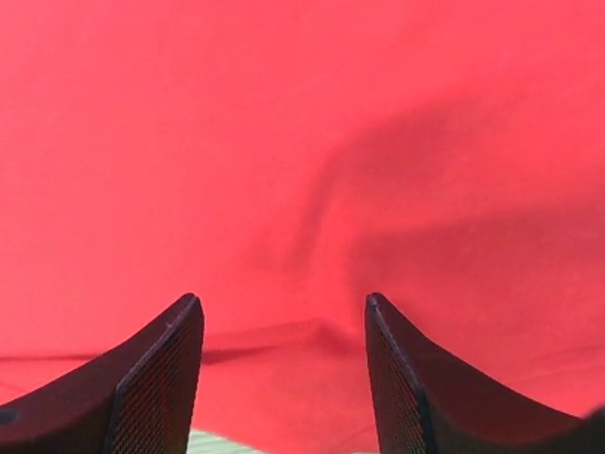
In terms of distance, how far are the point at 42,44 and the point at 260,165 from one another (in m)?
0.111

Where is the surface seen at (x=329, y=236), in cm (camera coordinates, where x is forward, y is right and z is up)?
(21.7, 1.0, -0.4)

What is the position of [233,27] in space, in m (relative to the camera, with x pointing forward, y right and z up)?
(0.214, -0.025, 0.073)

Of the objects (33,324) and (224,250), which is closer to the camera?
(224,250)

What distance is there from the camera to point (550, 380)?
198 millimetres

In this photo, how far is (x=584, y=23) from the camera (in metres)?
0.174

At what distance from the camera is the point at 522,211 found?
190mm

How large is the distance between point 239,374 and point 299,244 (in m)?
0.064

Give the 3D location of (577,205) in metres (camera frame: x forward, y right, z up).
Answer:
(0.184, 0.087, 0.007)

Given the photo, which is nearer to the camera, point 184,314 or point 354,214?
point 184,314

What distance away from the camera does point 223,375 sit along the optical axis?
0.808ft

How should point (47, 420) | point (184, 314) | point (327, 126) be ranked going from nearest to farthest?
point (47, 420), point (184, 314), point (327, 126)

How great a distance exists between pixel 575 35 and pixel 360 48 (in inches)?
2.64

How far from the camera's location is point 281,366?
23.5cm

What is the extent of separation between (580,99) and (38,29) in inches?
8.36

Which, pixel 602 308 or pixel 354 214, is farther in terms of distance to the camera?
pixel 354 214

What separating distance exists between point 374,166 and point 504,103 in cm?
4.7

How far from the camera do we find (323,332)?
0.225 meters

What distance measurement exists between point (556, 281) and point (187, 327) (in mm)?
125

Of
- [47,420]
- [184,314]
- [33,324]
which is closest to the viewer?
[47,420]

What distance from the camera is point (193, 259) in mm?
240

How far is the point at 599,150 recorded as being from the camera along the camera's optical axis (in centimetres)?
17.9

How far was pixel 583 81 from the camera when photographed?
6.96 inches
